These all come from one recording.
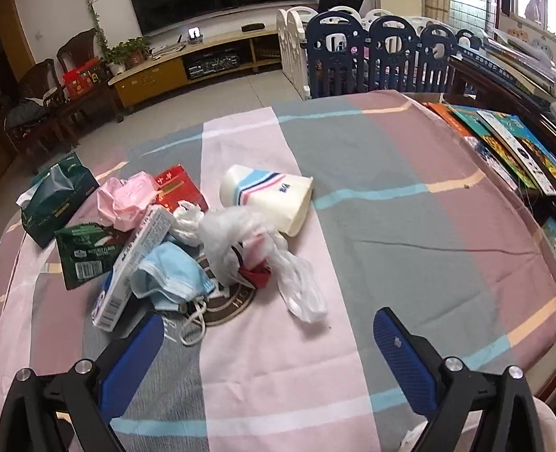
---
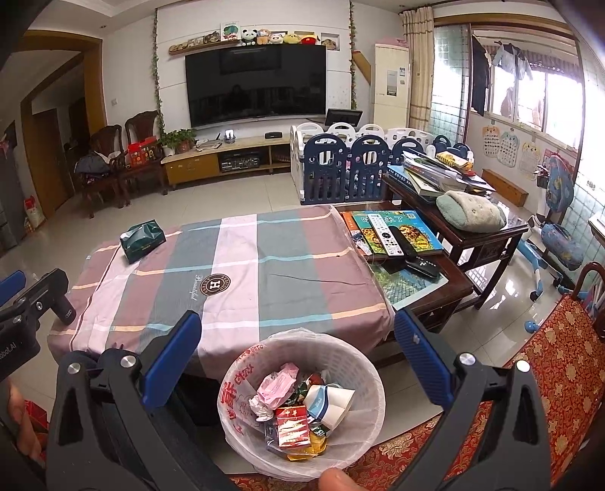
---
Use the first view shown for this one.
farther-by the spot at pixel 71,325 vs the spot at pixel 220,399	2 in.
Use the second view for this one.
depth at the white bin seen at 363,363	15 in.
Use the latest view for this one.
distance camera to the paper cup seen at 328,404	14 in.
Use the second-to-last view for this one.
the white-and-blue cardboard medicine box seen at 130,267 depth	8 in.
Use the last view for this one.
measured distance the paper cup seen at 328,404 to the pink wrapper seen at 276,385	4 in.
